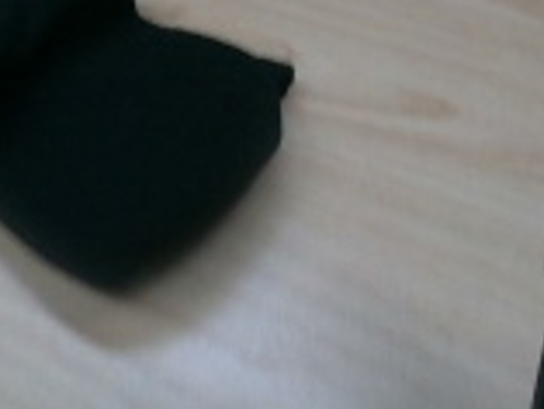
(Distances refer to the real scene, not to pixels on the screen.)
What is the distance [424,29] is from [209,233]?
101 millimetres

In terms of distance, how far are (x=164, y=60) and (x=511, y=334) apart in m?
0.123

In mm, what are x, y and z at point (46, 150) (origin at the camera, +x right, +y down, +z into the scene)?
(-62, -15, 204)

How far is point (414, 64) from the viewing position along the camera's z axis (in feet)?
0.779

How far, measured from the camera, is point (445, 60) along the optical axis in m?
0.238

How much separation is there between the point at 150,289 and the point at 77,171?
0.040 m

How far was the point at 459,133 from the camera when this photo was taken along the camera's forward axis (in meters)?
0.220

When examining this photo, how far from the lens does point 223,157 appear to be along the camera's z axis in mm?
205

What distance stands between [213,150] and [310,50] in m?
0.055

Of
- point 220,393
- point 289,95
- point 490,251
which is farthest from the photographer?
point 289,95

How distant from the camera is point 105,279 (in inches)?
7.36

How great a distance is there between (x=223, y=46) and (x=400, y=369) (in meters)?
0.113

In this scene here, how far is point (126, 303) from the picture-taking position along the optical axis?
0.183 metres

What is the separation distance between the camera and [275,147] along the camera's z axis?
0.695 ft

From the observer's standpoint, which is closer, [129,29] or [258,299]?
[258,299]

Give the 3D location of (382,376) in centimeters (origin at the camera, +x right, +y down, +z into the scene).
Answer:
(2.5, 3.9, 17.3)

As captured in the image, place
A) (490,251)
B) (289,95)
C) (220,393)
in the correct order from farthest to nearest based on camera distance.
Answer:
1. (289,95)
2. (490,251)
3. (220,393)

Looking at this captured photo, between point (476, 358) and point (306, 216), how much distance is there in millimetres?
55

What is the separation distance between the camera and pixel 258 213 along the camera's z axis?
0.660 ft

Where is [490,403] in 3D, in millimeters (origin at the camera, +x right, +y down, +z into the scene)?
(47, 44, 169)

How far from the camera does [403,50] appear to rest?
0.791 feet

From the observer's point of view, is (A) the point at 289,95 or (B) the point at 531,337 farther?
(A) the point at 289,95

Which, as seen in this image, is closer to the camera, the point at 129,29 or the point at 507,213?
the point at 507,213
